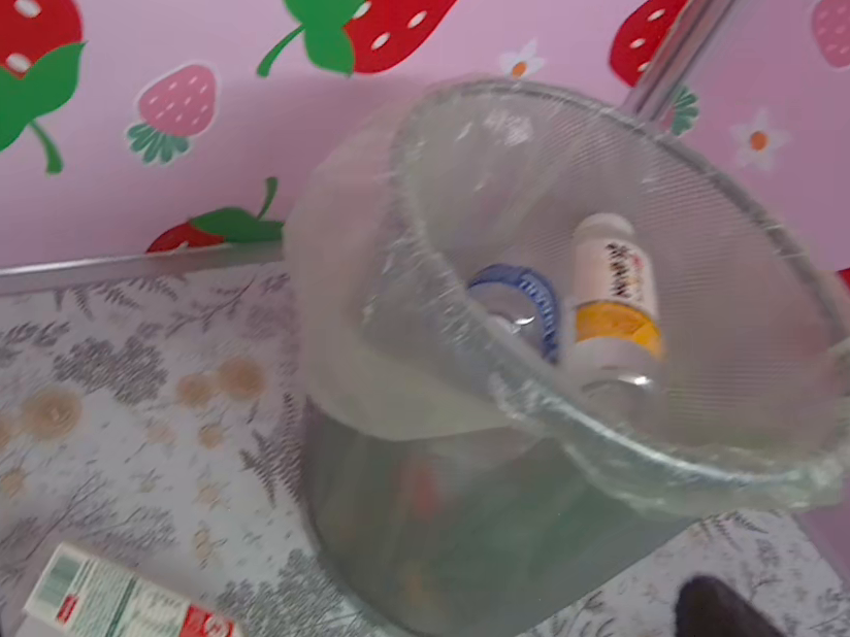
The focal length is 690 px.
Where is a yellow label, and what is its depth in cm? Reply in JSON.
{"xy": [610, 319], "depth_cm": 39.4}
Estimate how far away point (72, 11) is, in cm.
47.8
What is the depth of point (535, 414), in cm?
27.6
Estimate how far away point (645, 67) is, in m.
0.794
